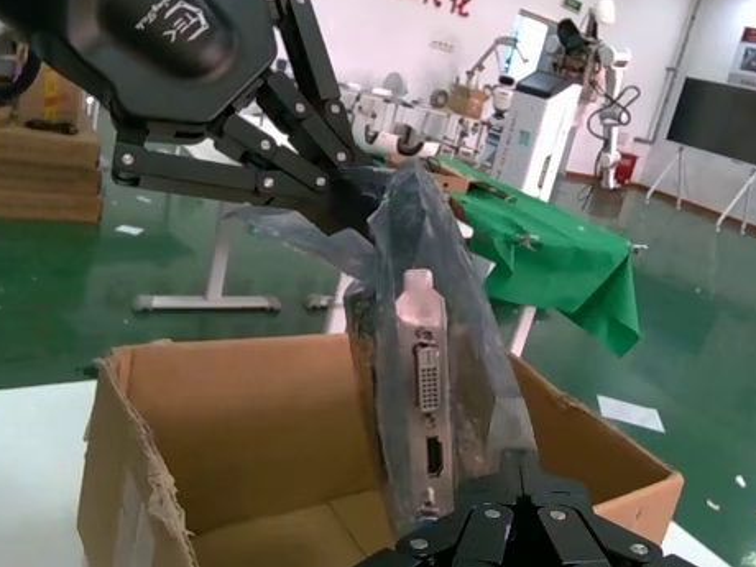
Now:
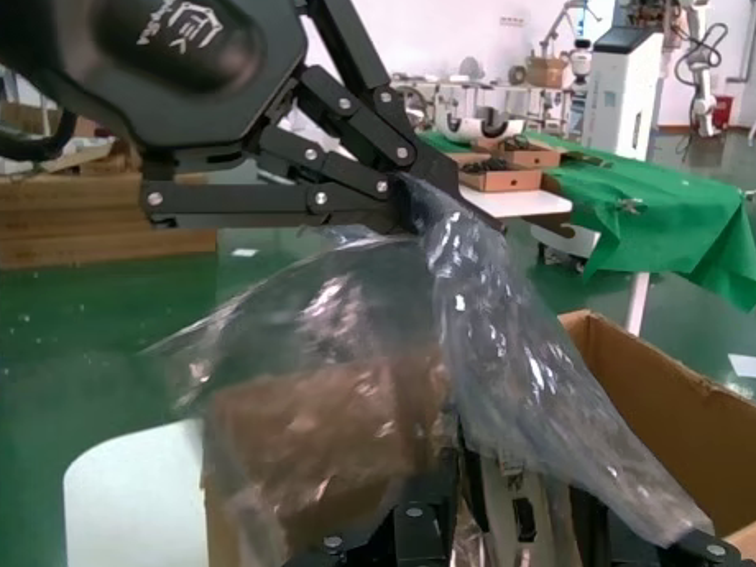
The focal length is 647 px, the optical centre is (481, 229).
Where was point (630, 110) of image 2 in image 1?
[541, 152]
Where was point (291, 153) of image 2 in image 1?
[249, 141]
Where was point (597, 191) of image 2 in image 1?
[498, 223]
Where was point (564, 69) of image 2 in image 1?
[485, 102]
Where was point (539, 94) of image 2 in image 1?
[458, 121]
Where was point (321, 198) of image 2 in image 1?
[268, 182]
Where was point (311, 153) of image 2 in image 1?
[266, 144]
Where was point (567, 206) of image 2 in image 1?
[468, 232]
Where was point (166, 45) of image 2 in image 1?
[159, 33]
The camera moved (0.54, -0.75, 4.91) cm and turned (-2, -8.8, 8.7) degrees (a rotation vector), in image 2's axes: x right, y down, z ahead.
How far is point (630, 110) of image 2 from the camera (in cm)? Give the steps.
In image 1: (541, 152)
Lens distortion: small
Corrected for the turn = (541, 152) rotated by (2, 8.8, -8.7) degrees = (629, 111)
Parallax in x = 629 - 630 = -1 px, too small to triangulate
Depth by eye ~ 320.0 cm
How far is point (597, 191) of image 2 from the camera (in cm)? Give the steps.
In image 1: (498, 223)
Lens distortion: small
Corrected for the turn = (498, 223) rotated by (2, 8.8, -8.7) degrees = (595, 190)
Parallax in x = 595 - 597 = -2 px, too small to triangulate
Depth by eye ~ 142.5 cm
